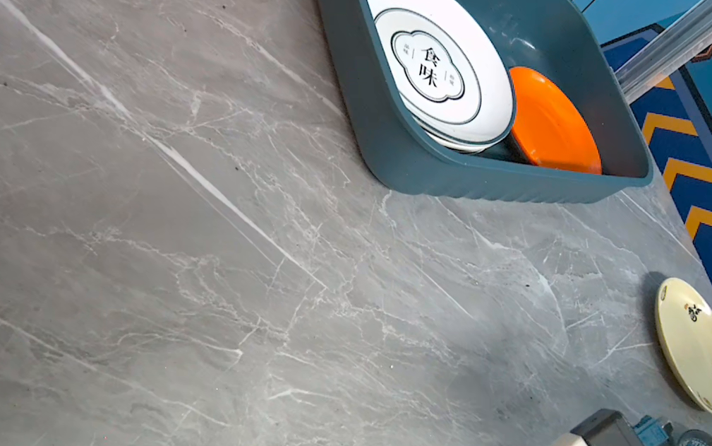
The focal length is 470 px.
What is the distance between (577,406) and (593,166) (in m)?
0.262

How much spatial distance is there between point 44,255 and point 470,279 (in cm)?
28.0

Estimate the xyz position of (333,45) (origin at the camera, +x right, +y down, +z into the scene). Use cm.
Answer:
(-1.5, -12.9, 39.4)

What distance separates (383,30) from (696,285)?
1.696ft

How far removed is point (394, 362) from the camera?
1.007 feet

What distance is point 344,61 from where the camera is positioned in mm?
377

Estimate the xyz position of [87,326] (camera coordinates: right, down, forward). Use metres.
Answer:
(-0.126, 0.047, 0.234)

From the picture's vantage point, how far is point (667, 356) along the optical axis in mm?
461

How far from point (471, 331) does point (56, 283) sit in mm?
264

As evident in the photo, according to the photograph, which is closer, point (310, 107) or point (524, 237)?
point (310, 107)

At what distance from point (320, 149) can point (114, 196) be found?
0.142m

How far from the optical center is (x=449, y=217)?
0.399 metres

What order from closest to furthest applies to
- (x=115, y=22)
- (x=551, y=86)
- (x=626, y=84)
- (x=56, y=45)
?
(x=56, y=45)
(x=115, y=22)
(x=551, y=86)
(x=626, y=84)

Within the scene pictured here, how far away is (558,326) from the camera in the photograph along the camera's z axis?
16.13 inches

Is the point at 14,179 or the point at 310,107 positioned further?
the point at 310,107

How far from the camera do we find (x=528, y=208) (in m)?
0.466

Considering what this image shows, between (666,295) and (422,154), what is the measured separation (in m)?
0.391

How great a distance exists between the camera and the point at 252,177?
12.56 inches

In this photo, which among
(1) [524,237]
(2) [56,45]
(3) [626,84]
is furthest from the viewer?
(3) [626,84]

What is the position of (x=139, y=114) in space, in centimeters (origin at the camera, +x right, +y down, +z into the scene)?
(-12.5, -5.8, 30.0)

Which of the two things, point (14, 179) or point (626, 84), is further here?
point (626, 84)

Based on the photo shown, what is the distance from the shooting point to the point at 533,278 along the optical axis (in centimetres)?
42.2

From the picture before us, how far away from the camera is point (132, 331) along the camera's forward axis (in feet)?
0.796
